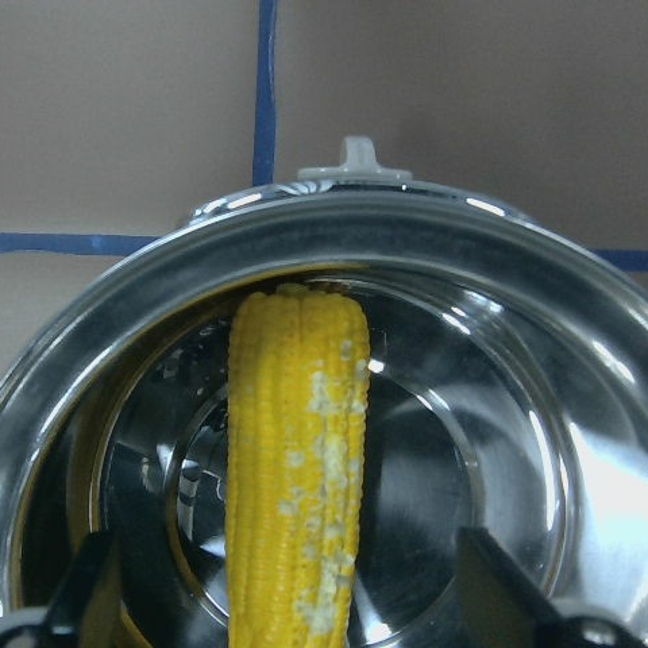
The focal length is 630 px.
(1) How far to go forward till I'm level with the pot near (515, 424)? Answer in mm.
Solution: About 88 millimeters
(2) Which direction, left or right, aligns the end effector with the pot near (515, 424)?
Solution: Right
